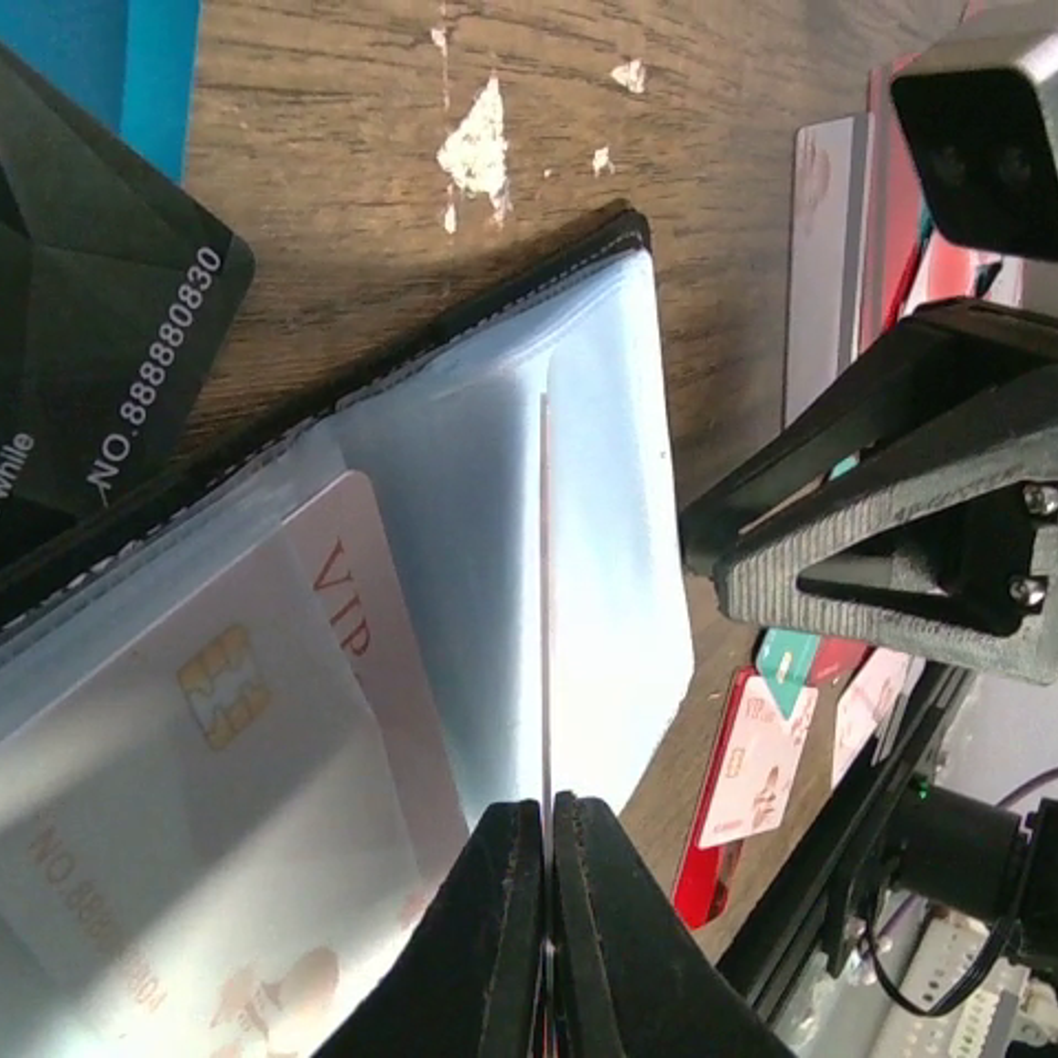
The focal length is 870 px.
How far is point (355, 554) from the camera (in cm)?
10.0
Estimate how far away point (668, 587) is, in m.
0.160
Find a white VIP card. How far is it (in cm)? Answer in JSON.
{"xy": [188, 843], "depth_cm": 8.6}
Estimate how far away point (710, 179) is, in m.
0.177
